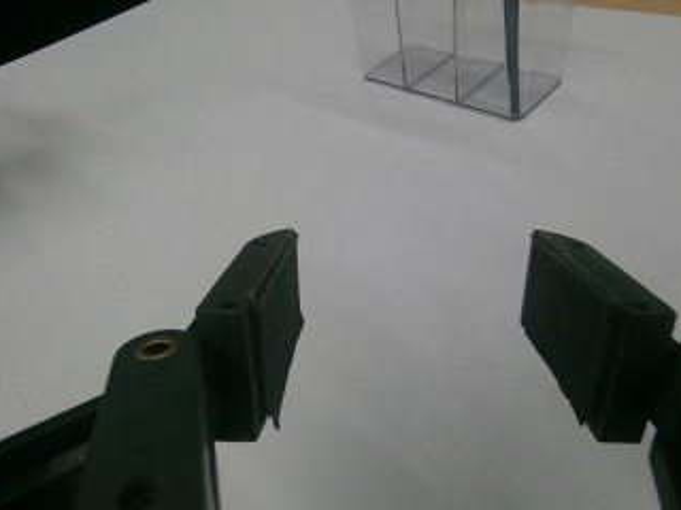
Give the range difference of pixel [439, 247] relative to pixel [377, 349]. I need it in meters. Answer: 0.029m.
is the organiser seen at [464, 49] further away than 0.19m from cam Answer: Yes.
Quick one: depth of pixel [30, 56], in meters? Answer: 0.495m.
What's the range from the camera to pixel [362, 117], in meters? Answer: 0.300m.
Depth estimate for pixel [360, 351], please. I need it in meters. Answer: 0.183m.
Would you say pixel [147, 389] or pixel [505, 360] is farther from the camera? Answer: Pixel [505, 360].
